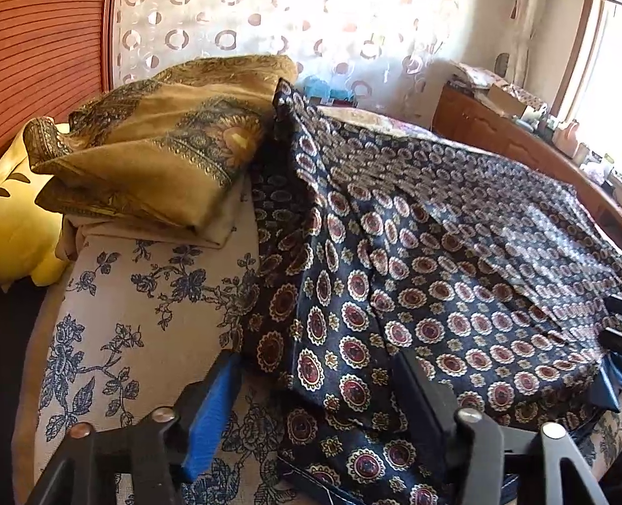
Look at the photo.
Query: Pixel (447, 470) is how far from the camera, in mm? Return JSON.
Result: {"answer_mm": 51}
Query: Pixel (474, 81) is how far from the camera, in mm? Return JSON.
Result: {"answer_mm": 1603}
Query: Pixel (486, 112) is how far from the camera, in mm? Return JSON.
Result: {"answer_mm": 1575}
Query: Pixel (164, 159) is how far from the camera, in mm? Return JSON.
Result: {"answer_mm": 148}
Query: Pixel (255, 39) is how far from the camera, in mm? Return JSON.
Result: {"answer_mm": 1547}
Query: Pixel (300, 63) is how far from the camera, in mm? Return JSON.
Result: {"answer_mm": 1717}
